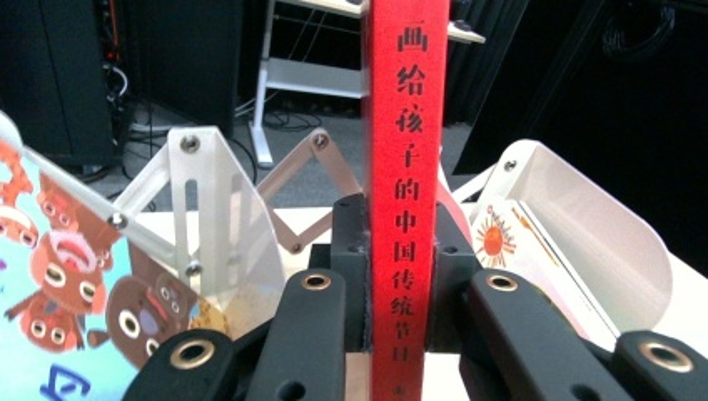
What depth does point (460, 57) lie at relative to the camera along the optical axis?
2359 millimetres

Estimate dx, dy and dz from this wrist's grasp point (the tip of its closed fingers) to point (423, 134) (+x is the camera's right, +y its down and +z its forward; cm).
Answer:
(0.3, -2.0, -4.7)

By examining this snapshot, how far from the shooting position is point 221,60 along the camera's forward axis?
55.41 inches

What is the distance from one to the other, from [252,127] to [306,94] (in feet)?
1.90

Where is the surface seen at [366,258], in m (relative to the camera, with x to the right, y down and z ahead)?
(0.003, 0.013, 0.079)

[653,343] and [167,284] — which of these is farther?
[167,284]

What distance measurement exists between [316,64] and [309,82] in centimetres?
33.7

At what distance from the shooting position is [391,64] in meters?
0.06

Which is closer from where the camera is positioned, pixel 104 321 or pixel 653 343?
pixel 653 343

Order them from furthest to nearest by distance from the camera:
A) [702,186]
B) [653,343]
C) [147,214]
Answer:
[702,186], [147,214], [653,343]

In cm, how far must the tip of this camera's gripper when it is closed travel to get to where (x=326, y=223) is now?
15.1

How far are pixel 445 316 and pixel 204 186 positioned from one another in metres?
0.16

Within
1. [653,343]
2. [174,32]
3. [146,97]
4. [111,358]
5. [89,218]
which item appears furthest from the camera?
[146,97]

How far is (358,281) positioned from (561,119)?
5.798ft

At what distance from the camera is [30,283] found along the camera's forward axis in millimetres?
116

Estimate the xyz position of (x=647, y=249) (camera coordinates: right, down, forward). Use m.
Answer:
(0.155, 0.026, 0.190)

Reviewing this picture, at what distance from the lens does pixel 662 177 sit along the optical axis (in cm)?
120.3

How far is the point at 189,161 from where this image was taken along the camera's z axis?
0.616 feet

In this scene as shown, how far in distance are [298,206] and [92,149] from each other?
750 mm

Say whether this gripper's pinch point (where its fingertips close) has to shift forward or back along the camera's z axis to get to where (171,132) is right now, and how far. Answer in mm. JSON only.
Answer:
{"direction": "forward", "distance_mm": 64}

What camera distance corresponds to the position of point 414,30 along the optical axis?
61mm

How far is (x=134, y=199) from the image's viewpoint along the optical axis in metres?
0.19

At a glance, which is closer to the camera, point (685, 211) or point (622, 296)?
point (622, 296)

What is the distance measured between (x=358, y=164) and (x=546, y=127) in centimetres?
90.2

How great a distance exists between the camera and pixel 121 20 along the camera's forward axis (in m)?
1.53

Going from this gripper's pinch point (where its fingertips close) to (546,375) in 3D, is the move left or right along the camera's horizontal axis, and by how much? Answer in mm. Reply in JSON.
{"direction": "right", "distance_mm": 17}

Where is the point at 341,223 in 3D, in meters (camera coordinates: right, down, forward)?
(-0.003, 0.006, 0.095)
